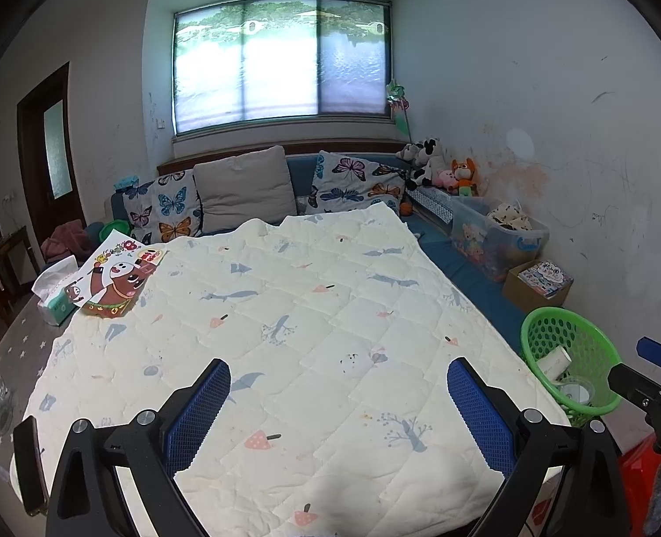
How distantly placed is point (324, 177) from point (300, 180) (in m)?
0.16

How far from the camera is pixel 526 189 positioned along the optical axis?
0.99 metres

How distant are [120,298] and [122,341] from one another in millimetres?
136

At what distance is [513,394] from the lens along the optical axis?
0.25 metres

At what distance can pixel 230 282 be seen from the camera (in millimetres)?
474

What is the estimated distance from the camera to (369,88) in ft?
7.08

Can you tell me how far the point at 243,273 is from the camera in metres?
0.50

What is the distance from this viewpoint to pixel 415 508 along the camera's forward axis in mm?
156

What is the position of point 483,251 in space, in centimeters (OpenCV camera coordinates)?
(65.2, -8.0, 102.5)

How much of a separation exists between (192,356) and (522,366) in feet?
1.49

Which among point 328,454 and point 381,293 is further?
point 381,293

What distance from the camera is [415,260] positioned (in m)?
0.53

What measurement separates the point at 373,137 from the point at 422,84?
75.2 centimetres

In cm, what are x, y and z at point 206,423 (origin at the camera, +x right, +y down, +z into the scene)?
(-4.7, 5.6, 8.1)

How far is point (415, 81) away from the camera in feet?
5.70

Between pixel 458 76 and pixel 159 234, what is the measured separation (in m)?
2.11

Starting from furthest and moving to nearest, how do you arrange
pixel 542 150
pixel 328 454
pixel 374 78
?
pixel 374 78
pixel 542 150
pixel 328 454

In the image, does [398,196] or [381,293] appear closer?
[381,293]

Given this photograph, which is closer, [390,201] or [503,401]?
[503,401]

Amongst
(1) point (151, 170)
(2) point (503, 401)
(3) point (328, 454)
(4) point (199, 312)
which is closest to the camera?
(2) point (503, 401)

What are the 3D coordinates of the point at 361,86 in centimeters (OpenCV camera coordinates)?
(28.4, -173.8, 213.9)

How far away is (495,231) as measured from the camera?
92.5 cm

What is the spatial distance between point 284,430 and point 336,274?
0.30m
